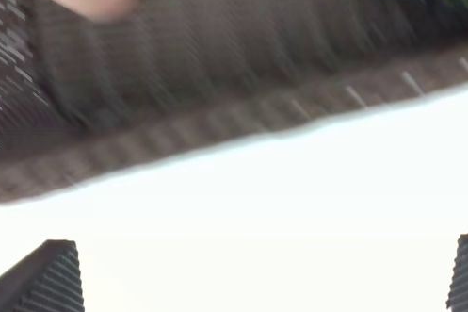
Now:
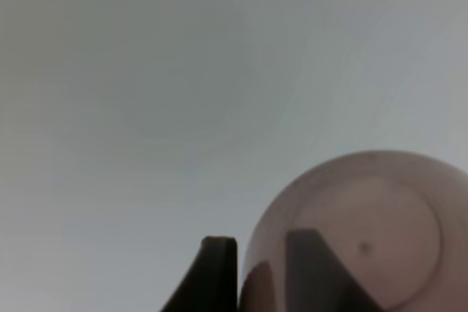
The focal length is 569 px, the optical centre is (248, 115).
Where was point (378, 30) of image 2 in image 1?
out of view
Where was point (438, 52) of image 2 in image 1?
out of view
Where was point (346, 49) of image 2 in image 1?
out of view
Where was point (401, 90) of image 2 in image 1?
out of view
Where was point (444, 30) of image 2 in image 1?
out of view
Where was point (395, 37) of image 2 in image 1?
out of view
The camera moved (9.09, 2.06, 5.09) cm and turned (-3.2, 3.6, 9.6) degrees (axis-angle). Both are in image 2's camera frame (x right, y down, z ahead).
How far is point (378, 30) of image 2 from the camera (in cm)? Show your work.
Match in image 1: out of view, so can't triangulate
Depth ≈ 23.8 cm
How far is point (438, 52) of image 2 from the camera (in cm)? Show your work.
Match in image 1: out of view, so can't triangulate
Depth ≈ 24.1 cm
